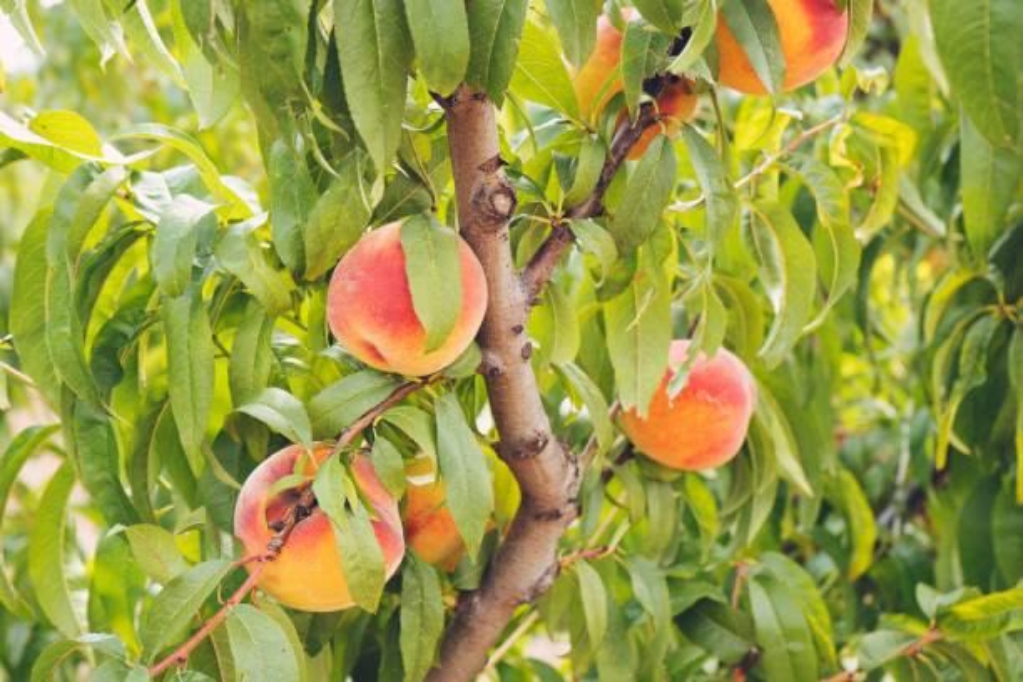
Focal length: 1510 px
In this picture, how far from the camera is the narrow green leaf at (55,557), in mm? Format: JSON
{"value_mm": 785}
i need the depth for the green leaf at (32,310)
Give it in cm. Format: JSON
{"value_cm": 66.6}
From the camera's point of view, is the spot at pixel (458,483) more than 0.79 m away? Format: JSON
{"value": false}
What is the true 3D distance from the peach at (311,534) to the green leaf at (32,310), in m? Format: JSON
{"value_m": 0.162}
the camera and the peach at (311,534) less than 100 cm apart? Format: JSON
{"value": true}
